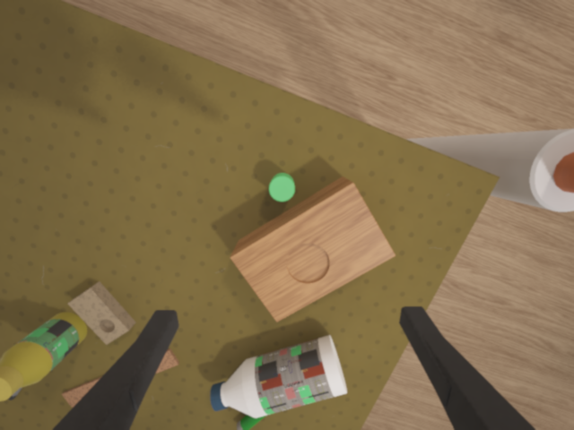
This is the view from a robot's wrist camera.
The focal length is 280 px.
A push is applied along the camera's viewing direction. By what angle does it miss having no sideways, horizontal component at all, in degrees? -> 14°
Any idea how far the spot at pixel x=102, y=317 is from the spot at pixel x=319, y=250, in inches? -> 11 inches
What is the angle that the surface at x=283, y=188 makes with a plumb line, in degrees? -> 90°
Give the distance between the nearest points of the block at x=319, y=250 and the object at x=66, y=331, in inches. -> 9 inches
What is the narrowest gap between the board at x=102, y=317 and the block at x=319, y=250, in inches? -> 7 inches
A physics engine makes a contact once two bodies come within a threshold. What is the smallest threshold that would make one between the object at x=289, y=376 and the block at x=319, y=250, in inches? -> 2 inches
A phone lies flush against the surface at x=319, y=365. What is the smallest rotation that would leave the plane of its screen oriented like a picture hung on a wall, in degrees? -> 43°
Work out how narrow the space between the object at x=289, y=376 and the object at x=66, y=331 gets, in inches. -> 7 inches
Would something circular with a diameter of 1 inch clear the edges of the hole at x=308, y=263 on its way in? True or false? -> True
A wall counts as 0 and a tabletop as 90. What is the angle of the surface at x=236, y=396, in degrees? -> 48°
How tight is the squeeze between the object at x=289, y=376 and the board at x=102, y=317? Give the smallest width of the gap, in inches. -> 5 inches
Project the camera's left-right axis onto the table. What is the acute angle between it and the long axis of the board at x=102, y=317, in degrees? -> 56°
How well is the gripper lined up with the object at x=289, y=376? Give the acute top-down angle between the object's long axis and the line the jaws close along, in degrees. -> 18°
